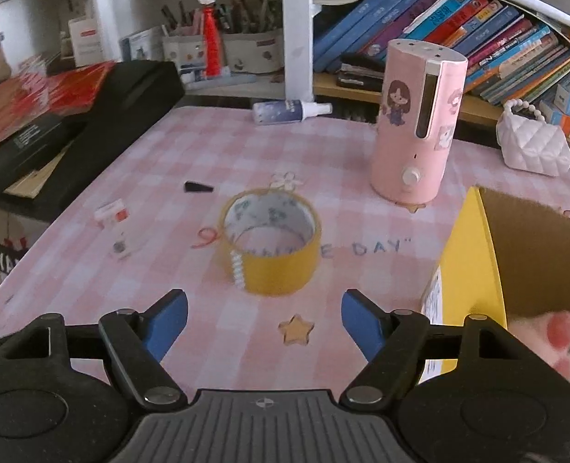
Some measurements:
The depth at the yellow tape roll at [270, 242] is 32.0 centimetres.
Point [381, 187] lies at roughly 36.4 centimetres from the camera.
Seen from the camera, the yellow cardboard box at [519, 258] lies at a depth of 20.9 centimetres.
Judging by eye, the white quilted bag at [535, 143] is 38.9 centimetres from the camera.
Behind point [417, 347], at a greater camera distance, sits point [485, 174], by 33.3 centimetres.
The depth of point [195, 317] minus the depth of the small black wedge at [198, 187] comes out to -11.4 centimetres.
